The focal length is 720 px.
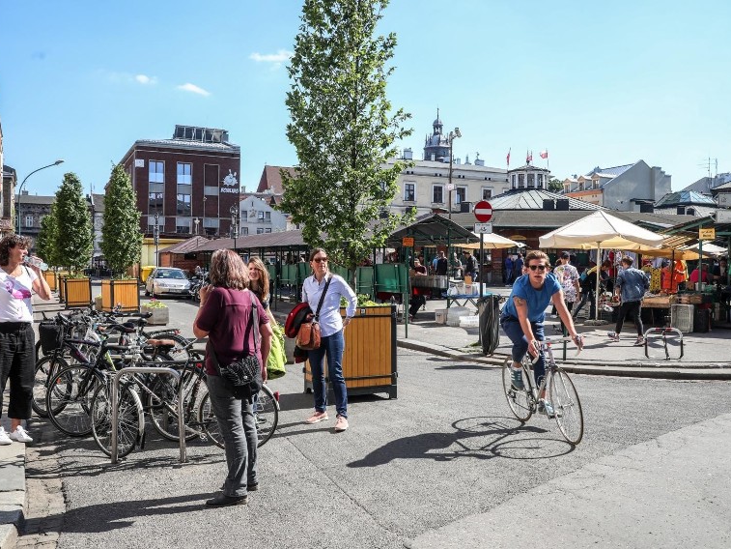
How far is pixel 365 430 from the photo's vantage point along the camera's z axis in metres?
7.14

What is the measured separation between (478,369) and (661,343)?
4.54 meters

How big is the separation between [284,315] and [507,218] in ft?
88.4

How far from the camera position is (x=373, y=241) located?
13.6 m

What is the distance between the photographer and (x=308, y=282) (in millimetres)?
7536

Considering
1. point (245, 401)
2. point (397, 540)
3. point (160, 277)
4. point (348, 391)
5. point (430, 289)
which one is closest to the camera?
point (397, 540)

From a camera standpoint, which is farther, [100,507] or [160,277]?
[160,277]

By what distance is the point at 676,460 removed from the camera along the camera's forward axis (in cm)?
590

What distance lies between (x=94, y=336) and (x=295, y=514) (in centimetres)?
421

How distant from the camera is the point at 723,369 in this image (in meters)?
11.1

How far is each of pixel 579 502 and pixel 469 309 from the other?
571 inches

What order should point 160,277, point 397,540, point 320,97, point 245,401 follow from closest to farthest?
point 397,540 < point 245,401 < point 320,97 < point 160,277

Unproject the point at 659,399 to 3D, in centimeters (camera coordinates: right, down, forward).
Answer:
(356, 152, 878)

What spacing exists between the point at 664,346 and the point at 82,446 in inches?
367

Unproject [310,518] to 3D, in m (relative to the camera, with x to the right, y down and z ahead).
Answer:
(-0.36, 1.58, 4.69)

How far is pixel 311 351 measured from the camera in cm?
740

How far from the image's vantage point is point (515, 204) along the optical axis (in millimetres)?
55805

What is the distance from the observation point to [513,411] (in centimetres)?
741

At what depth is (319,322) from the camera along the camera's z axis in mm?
7313

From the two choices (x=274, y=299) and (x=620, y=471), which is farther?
(x=274, y=299)

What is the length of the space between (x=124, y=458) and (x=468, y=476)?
2.91 metres

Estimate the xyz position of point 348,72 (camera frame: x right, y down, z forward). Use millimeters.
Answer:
(-317, -3671, 13195)

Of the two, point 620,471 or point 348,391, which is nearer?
point 620,471
